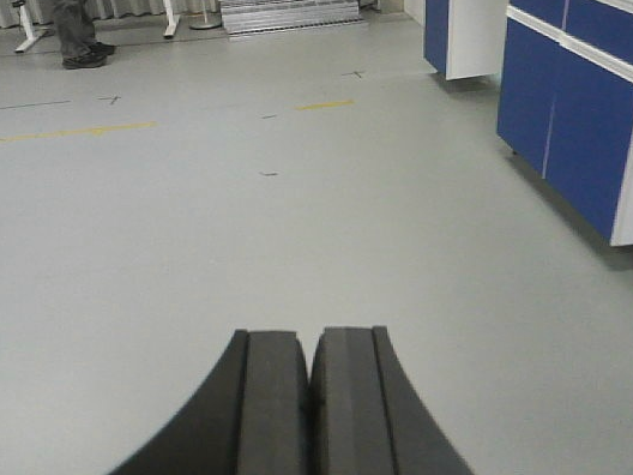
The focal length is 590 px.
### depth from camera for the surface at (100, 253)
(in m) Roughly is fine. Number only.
1.8

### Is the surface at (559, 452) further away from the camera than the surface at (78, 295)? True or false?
false

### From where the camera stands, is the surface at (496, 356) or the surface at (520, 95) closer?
surface at (496, 356)

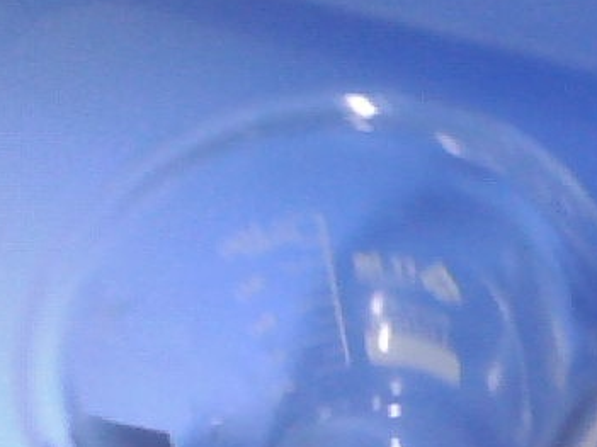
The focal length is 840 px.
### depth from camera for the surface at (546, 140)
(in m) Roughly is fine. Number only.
0.2

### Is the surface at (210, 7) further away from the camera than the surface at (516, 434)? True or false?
true

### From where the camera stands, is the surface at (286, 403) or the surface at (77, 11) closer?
surface at (286, 403)

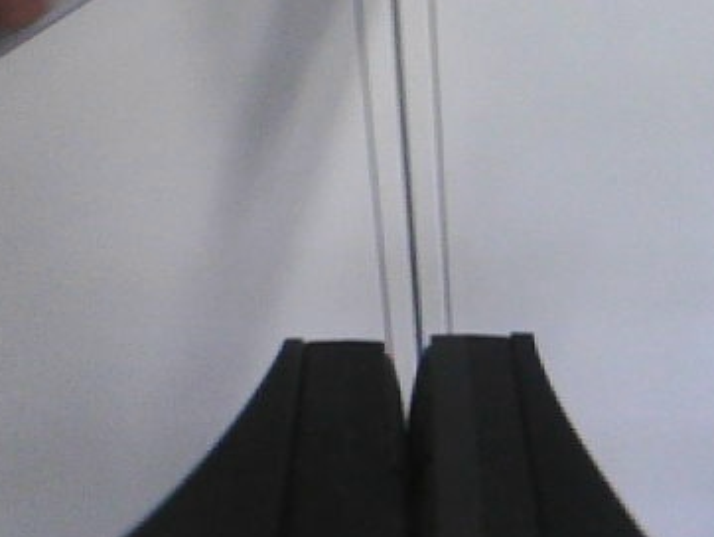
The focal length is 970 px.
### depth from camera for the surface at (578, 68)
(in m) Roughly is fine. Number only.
0.6

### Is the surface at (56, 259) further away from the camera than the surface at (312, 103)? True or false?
true

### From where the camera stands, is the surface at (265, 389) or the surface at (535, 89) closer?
surface at (265, 389)

